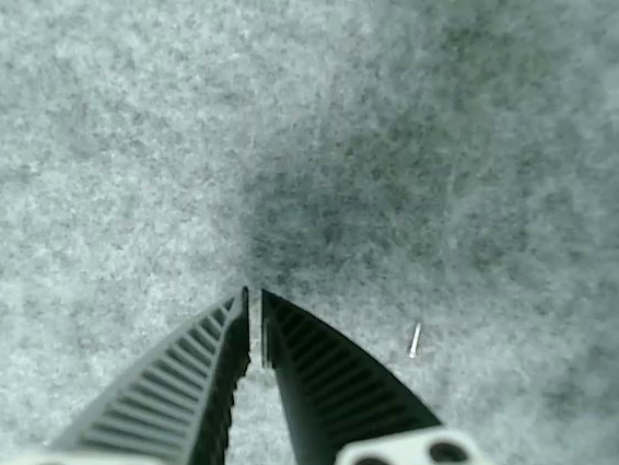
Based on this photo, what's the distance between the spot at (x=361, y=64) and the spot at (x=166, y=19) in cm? 4 cm
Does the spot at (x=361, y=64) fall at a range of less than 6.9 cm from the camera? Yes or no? no
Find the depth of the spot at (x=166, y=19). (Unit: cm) 10 cm
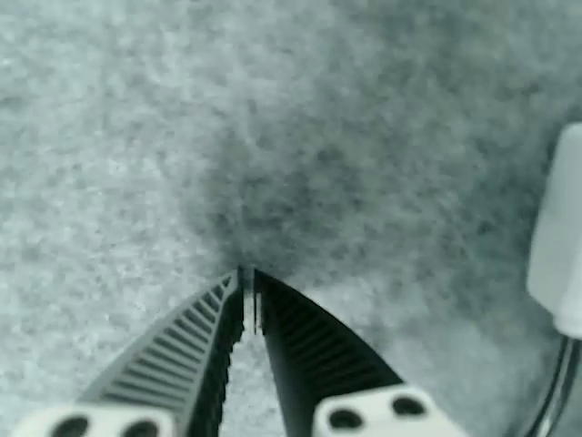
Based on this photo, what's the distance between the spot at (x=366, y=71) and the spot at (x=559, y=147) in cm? 5 cm
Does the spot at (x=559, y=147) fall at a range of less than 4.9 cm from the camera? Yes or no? no
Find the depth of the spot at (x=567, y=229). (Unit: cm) 9 cm
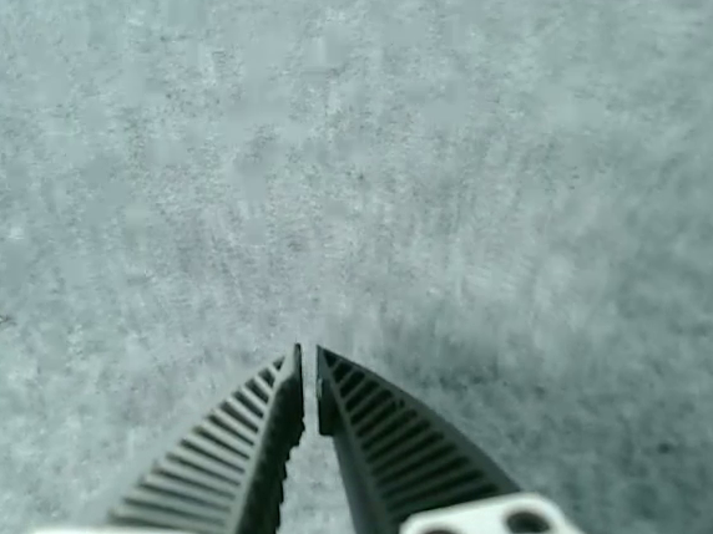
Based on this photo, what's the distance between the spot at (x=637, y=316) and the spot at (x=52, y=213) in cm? 18 cm
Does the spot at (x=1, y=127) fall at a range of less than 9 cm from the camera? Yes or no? no
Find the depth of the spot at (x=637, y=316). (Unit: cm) 16 cm
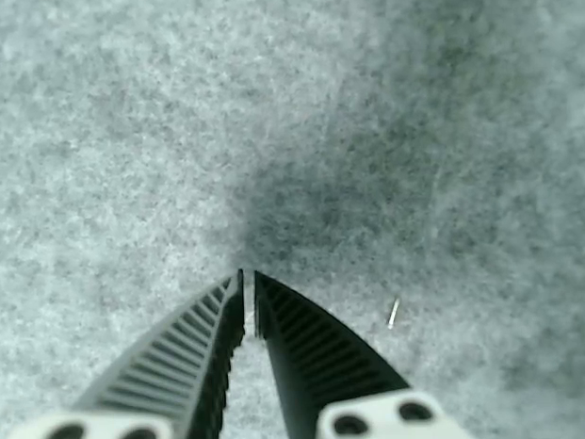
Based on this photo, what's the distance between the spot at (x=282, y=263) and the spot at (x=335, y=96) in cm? 5 cm
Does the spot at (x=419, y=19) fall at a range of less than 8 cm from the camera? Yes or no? no
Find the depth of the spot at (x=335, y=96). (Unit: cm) 10 cm
